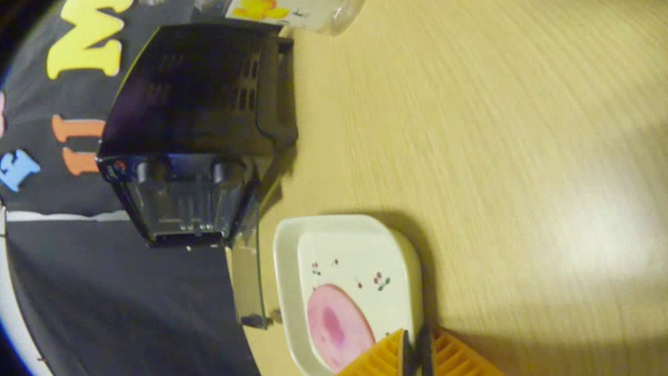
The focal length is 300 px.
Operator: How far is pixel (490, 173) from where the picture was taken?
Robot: Roughly 4.3 in from the viewpoint.
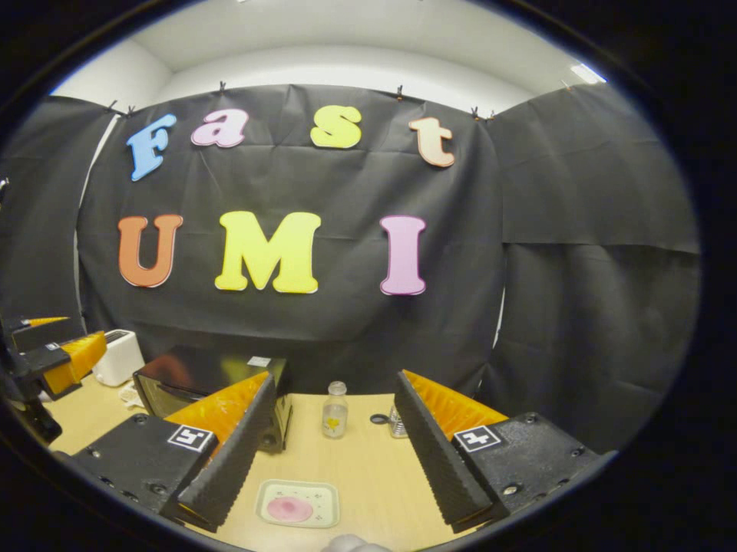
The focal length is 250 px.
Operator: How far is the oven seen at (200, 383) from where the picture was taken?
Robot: Roughly 14.7 in from the viewpoint.
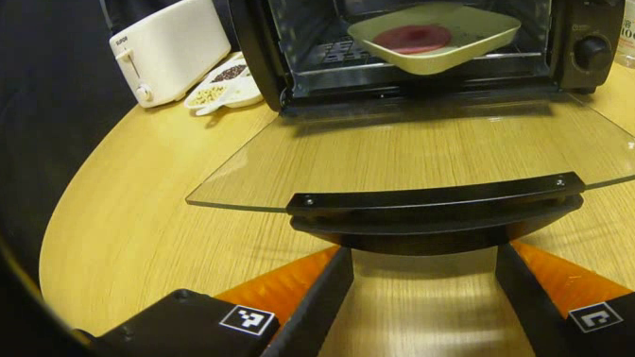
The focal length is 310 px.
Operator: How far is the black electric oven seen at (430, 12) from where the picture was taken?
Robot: Roughly 10.0 in from the viewpoint.
